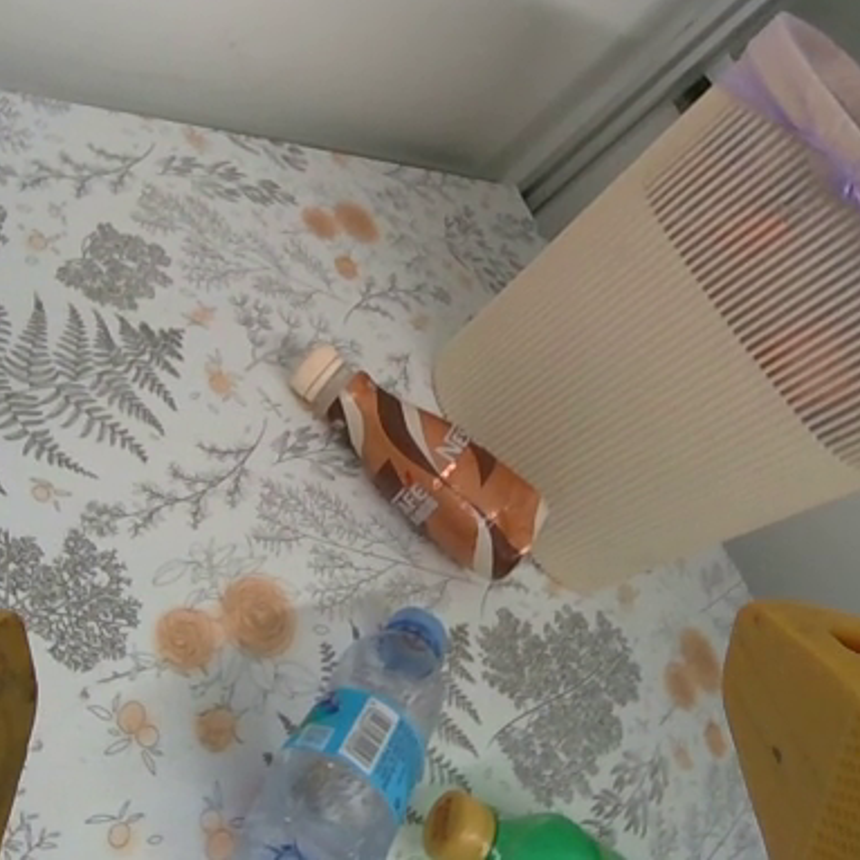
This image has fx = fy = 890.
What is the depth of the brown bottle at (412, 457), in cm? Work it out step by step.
Physical size ≈ 16.2 cm
Edge pixels: (300, 368), (529, 551)
Size in the image = √((529 − 300)² + (551 − 368)²) = 293 px
Depth = focal length × physical size / size in the image = 890 × 16.2 / 293 = 49.2 cm
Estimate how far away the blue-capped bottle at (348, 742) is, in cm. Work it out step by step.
Physical size ≈ 5.0 cm
Edge pixels: (303, 721), (419, 776)
Size in the image = √((419 − 303)² + (776 − 721)²) = 128 px
Depth = focal length × physical size / size in the image = 890 × 5.0 / 128 = 34.8 cm
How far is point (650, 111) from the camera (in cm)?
83.6
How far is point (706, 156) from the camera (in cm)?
45.8
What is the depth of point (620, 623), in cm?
58.9
